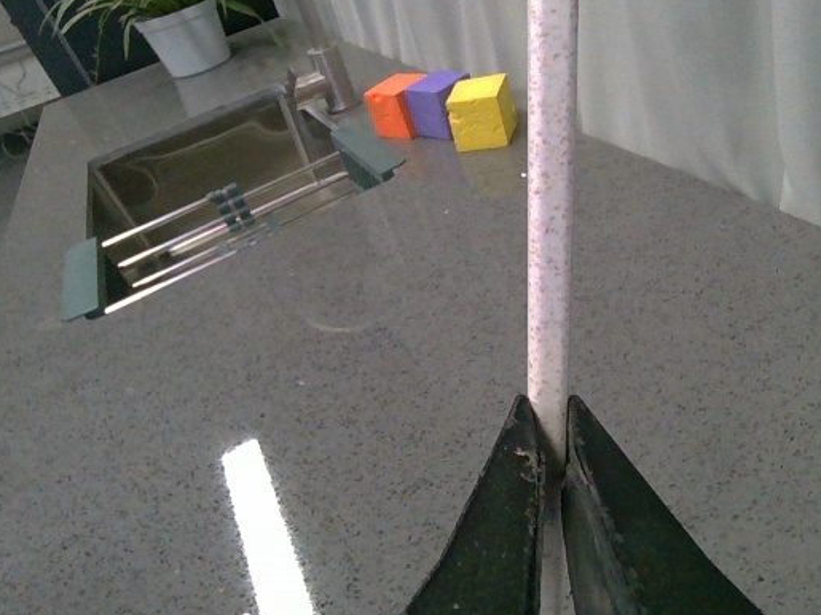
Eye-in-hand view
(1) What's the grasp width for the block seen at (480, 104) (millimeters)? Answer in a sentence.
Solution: The block seen at (480, 104) measures 77 mm across.
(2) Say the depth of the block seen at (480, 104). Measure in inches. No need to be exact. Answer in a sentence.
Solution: The camera sees the block seen at (480, 104) at a depth of 26 in.
